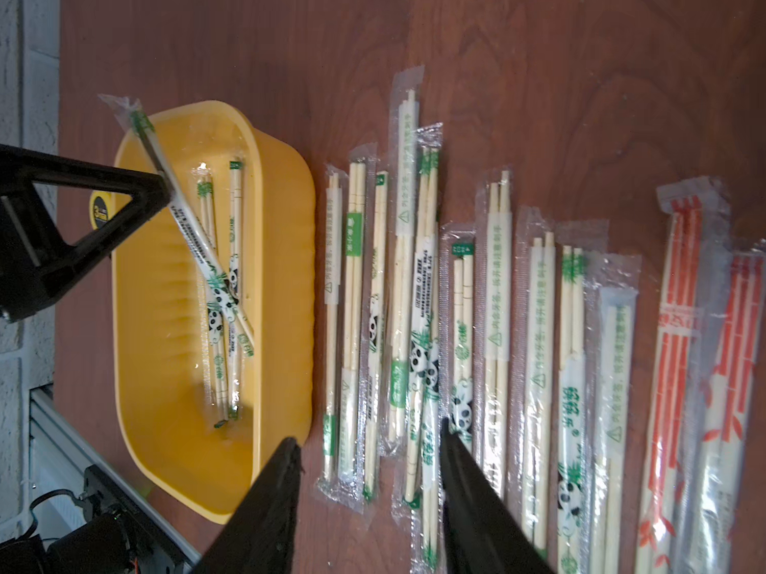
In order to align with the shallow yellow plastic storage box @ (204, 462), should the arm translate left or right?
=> left
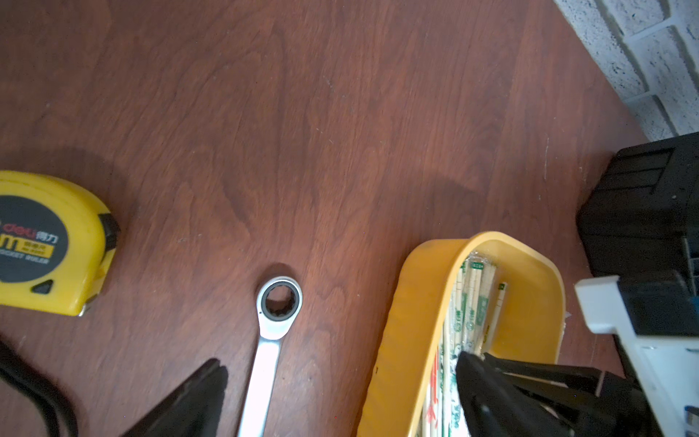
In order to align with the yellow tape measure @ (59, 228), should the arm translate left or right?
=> left
